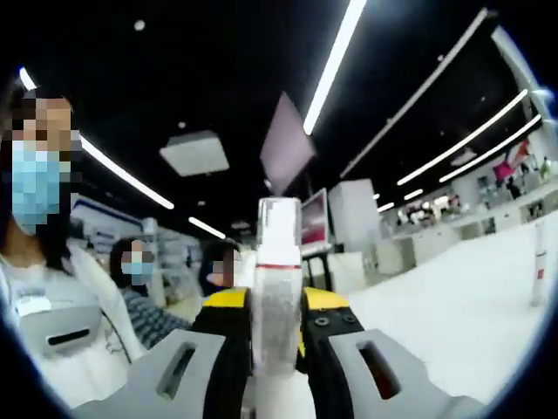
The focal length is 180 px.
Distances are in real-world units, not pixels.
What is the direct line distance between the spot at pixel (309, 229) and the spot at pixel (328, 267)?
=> roughly 22.3 centimeters
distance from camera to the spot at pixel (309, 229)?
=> roughly 89.5 centimeters
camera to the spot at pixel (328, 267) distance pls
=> roughly 88.8 centimeters
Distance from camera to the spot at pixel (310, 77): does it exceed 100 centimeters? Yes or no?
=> yes
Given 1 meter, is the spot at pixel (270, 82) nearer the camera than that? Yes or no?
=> no
